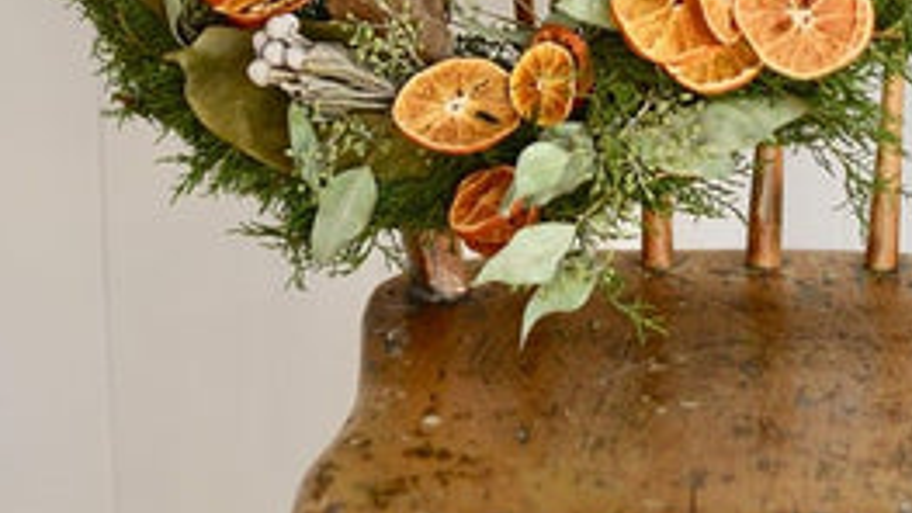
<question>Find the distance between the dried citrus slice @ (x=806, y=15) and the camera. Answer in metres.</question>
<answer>1.27 meters.</answer>
